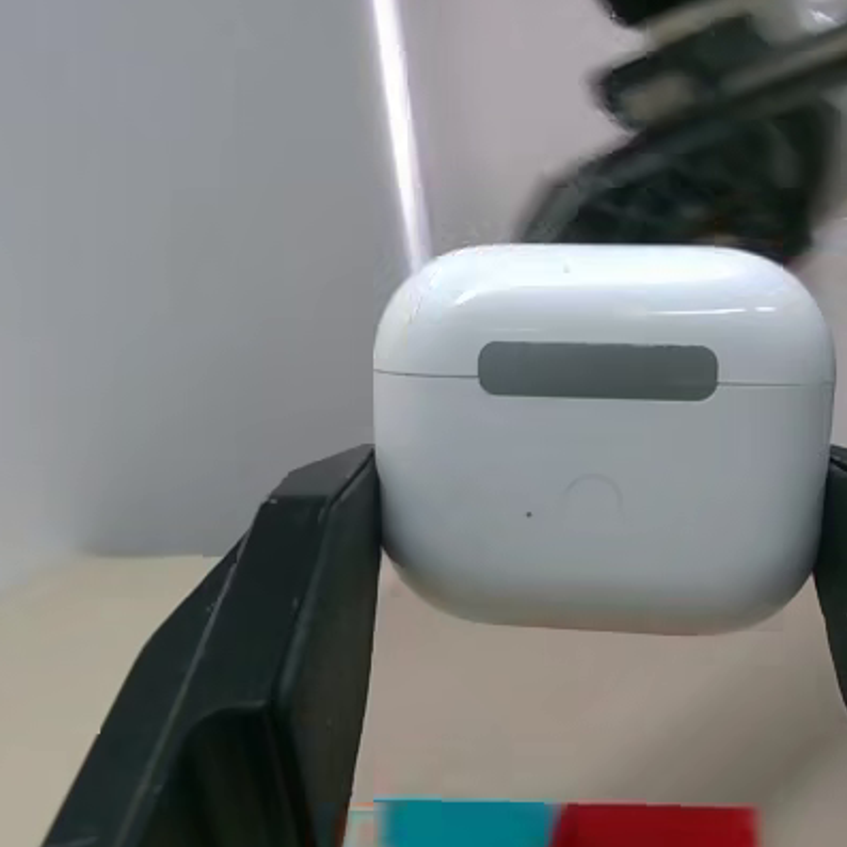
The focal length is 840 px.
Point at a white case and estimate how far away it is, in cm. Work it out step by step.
Location: (604, 436)
Endpoints: (375, 429), (829, 447)
Span in pixels = √((829 - 375)² + (447 - 429)²) = 454 px
Physical span ≈ 4.9 cm
Depth = focal length · physical span / span in pixels = 840 · 4.9 / 454 = 9.1 cm
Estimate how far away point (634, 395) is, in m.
0.09
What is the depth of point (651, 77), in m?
0.20
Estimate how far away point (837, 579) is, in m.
0.09
